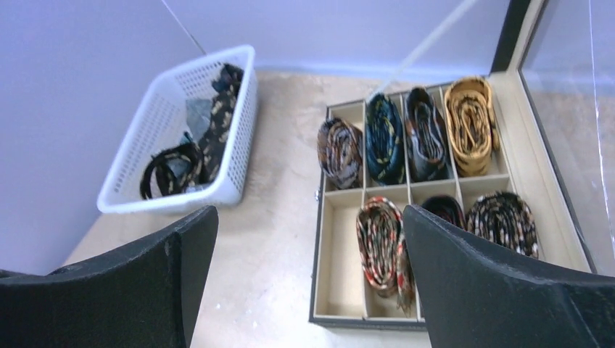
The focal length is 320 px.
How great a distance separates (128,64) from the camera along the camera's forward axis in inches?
27.13

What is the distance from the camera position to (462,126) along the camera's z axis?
417 millimetres

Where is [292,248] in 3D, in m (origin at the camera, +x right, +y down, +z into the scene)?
(-0.031, 0.104, 0.476)

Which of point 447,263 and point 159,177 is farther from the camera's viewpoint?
point 159,177

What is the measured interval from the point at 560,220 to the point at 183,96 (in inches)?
28.40

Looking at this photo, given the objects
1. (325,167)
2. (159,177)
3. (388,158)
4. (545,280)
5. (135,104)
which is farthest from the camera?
(135,104)

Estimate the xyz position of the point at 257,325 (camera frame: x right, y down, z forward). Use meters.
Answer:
(-0.078, 0.202, 0.434)

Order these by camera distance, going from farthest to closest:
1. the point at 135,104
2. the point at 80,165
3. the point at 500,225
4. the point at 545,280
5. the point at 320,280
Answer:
the point at 135,104 → the point at 80,165 → the point at 320,280 → the point at 500,225 → the point at 545,280

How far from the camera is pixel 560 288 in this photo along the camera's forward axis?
5.5cm

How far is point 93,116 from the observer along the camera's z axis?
65.2cm

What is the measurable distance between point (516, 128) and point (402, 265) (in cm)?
22.6

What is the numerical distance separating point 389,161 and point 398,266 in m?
0.142

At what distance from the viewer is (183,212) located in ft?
1.897

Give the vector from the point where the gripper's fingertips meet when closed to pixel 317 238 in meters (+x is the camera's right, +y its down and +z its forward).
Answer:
(0.007, 0.063, 0.264)

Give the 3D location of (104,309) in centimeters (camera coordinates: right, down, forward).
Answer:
(-4.6, 2.9, 6.8)

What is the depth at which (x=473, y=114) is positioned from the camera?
419 millimetres

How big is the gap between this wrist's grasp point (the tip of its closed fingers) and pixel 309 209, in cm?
35.2

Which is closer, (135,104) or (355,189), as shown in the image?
(355,189)

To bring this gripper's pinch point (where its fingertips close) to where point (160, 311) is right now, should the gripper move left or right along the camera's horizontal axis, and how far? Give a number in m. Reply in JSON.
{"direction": "left", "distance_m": 0.044}

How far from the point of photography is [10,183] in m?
0.568

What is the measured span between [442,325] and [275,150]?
512 millimetres

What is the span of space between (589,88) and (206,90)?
0.658 metres

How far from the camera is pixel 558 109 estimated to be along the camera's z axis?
1.098 feet

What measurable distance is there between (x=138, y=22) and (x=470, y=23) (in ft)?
2.199

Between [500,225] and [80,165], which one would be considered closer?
[500,225]

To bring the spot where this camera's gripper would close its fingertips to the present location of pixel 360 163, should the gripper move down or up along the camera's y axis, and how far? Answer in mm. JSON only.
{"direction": "up", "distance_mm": 38}

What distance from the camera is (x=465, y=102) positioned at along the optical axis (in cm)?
42.7
